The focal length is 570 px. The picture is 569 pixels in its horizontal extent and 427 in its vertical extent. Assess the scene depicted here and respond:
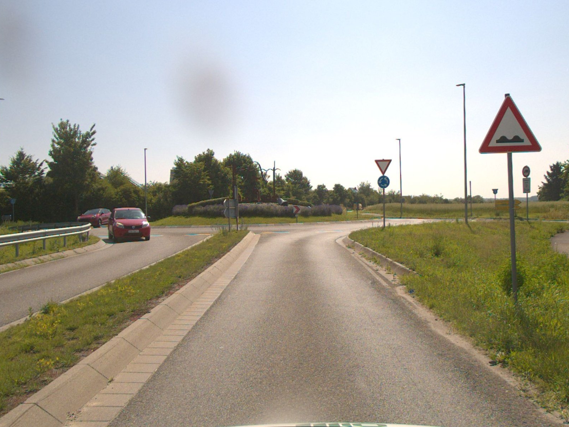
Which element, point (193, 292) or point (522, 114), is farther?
point (193, 292)

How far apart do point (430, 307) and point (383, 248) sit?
8.89 m

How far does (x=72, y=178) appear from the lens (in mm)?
62676

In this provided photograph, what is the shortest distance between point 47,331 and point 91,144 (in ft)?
206

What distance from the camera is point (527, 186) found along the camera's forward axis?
129 ft

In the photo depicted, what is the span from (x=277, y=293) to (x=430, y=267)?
3.45 meters

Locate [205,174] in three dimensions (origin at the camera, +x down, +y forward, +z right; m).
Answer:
(-5.04, 78.83, -10.81)

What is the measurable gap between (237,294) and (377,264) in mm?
5500

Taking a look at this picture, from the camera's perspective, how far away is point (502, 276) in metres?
8.52

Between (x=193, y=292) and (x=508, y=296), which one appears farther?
(x=193, y=292)

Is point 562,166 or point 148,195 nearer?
point 562,166

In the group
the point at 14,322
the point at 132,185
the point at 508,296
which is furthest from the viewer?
the point at 132,185

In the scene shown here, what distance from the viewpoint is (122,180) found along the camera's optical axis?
247ft

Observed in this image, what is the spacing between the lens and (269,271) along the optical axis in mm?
11976

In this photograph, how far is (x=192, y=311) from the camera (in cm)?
718

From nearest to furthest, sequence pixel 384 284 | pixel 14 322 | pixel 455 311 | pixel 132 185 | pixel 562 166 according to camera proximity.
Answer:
1. pixel 14 322
2. pixel 455 311
3. pixel 384 284
4. pixel 562 166
5. pixel 132 185

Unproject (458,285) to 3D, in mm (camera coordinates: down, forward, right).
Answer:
(971, 8064, 2481)

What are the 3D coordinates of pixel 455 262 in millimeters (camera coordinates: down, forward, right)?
(894, 10890, 3285)

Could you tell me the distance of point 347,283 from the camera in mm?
10391

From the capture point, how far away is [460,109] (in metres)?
7.67

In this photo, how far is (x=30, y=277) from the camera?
1281cm

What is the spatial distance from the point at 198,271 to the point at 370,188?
18720 mm

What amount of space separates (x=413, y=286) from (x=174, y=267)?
4.60 m
